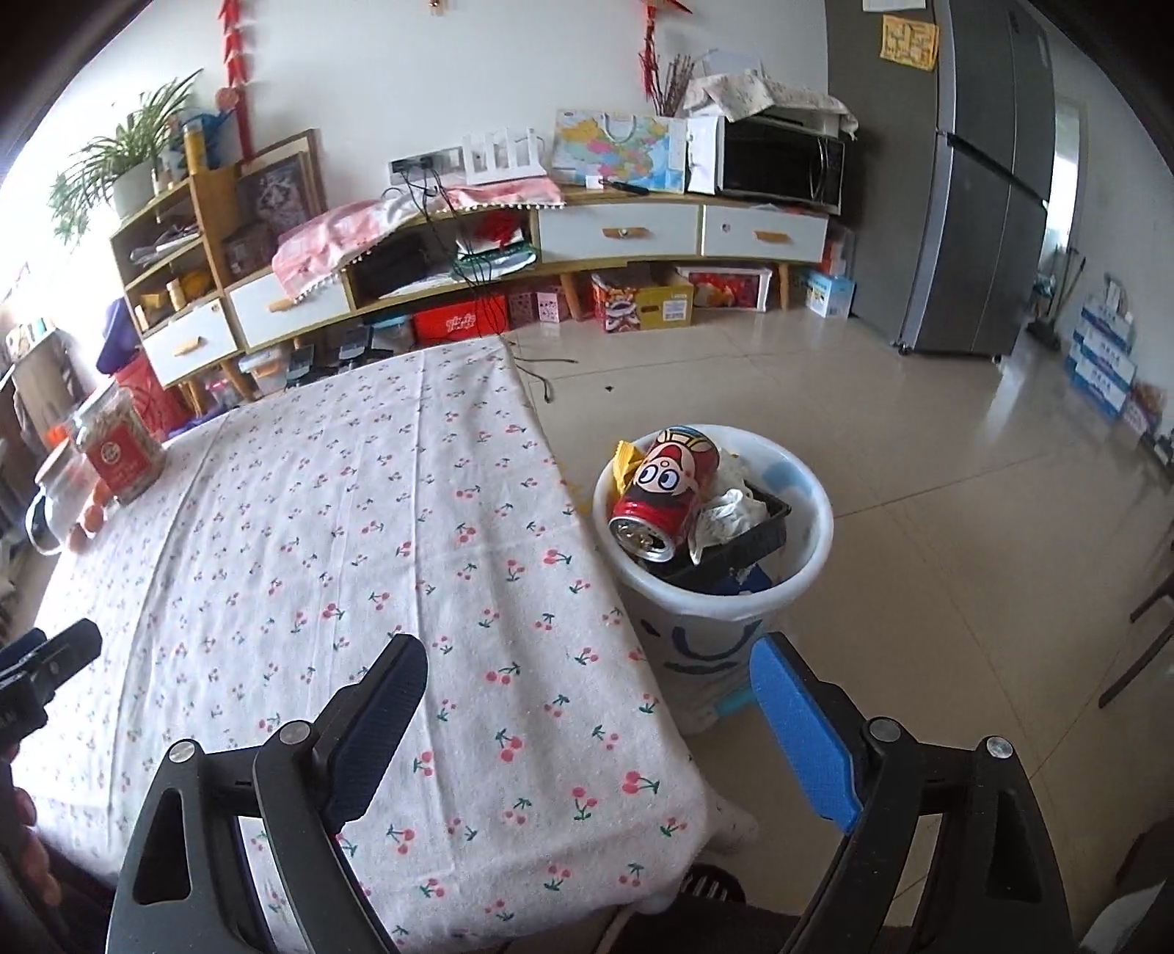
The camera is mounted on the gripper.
The width across the can @ (x=654, y=514) works out to 4.8 cm.
From the look of it, the can @ (x=654, y=514) is 28.1 cm from the camera.
The depth at the white bin is 32.2 cm.
